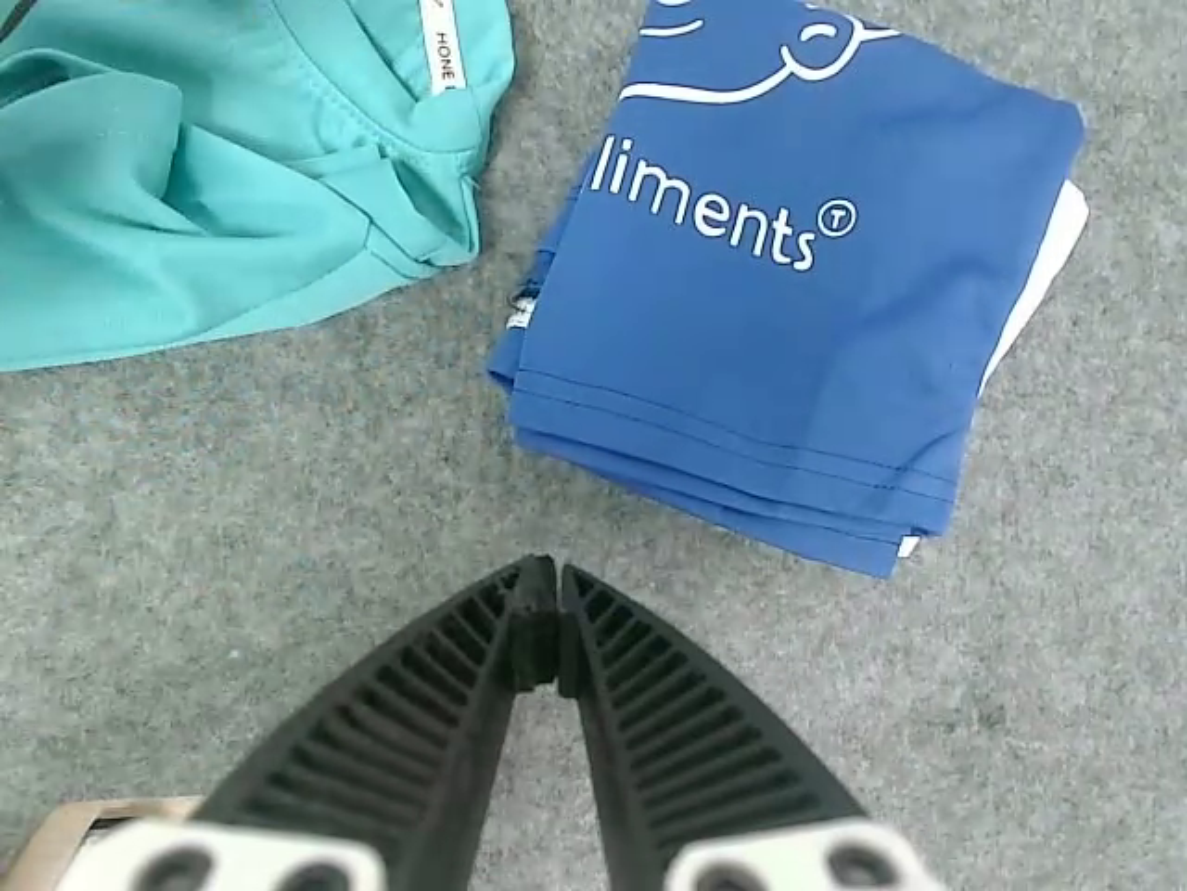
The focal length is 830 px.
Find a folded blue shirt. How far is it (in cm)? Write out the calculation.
Pixel: (816, 316)
Endpoints: (583, 176), (997, 364)
Span in the image = √((997 - 583)² + (364 - 176)²) = 455 px
True span ≈ 14.4 cm
Distance from the camera = focal length × true span / span in the image = 830 × 14.4 / 455 = 26.3 cm
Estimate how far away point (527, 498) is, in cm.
28.4
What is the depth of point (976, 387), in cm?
26.6
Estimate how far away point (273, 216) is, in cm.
23.5
